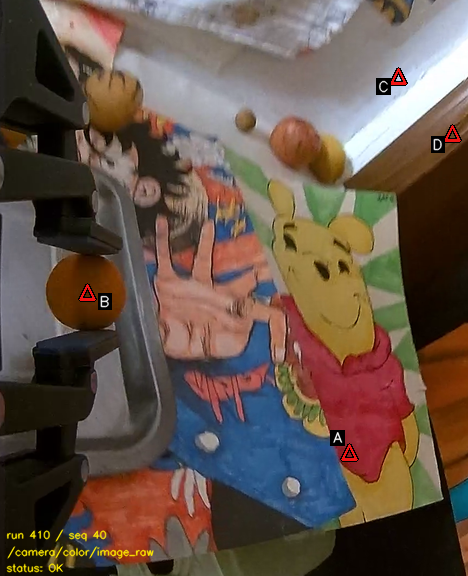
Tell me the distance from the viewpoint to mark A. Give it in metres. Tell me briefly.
I'd estimate 0.290 meters.
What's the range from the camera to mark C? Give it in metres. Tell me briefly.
Roughly 0.481 meters.
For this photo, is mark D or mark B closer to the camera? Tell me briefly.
Mark B is closest.
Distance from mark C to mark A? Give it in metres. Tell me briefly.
About 0.487 meters.
